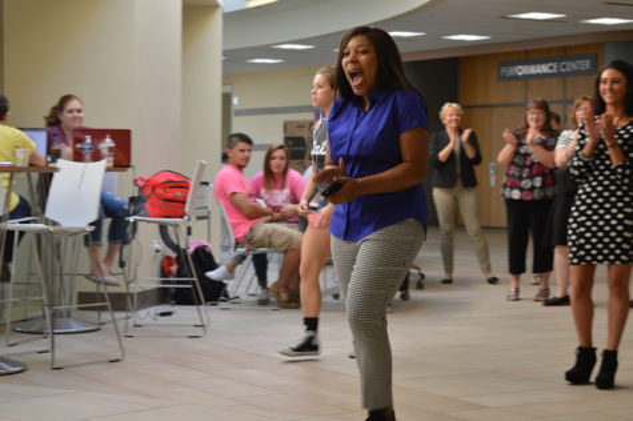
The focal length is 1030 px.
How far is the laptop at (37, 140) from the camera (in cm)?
722.3
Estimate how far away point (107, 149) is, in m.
7.262
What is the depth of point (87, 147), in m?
7.273
